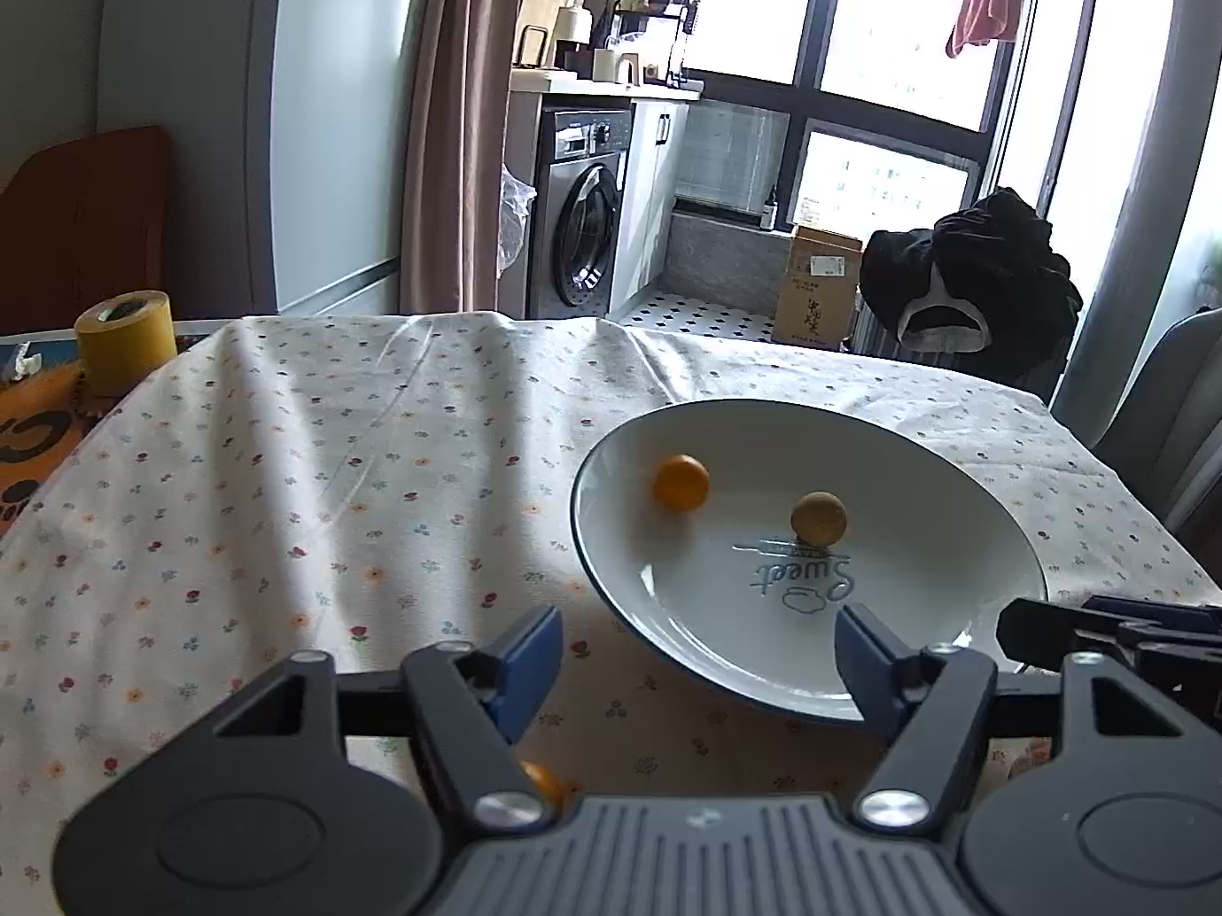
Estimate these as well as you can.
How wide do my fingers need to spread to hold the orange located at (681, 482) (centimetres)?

Approx. 2.6 cm

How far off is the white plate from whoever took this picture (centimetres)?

Approx. 27.9 cm

